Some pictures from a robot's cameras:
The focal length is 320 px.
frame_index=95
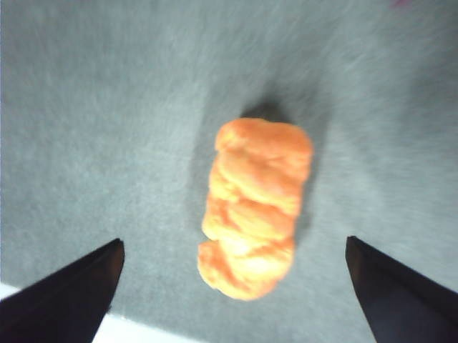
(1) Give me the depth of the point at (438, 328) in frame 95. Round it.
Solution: 7cm
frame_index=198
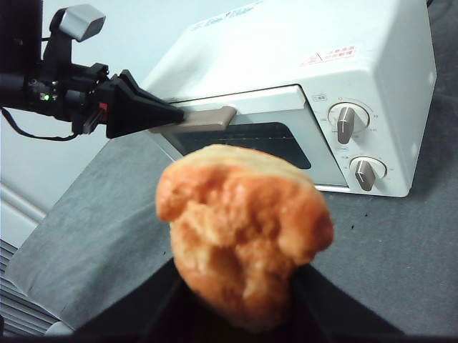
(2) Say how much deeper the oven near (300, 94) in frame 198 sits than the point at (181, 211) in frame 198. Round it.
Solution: 22cm
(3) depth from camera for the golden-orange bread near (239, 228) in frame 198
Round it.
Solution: 8cm
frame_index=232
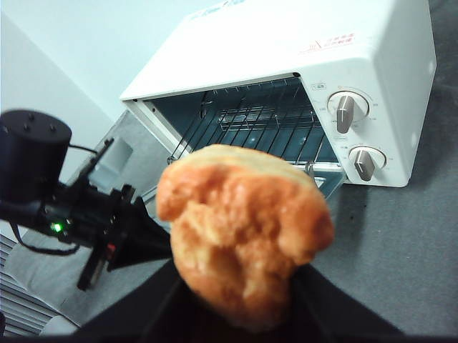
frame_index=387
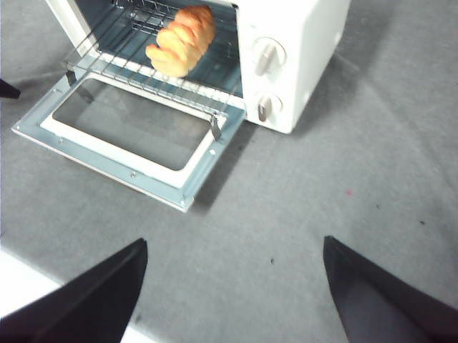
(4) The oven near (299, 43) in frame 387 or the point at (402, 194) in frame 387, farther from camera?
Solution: the point at (402, 194) in frame 387
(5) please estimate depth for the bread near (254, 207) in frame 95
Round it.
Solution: 19cm
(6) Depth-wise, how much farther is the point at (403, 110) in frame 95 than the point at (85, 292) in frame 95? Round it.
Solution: 10cm
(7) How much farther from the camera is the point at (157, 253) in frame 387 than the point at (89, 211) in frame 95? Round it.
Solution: 14cm
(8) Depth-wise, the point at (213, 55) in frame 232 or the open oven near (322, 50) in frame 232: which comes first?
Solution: the open oven near (322, 50) in frame 232
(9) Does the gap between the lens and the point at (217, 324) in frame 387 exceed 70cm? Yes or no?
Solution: no
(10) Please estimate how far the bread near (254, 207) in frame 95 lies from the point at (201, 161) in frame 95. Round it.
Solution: 6cm
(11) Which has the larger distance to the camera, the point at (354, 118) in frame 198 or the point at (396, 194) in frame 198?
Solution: the point at (396, 194) in frame 198
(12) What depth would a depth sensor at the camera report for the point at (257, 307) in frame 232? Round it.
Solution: 8cm
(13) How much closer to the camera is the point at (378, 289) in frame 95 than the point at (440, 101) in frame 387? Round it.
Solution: 37cm
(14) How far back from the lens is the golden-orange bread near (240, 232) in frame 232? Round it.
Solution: 8cm
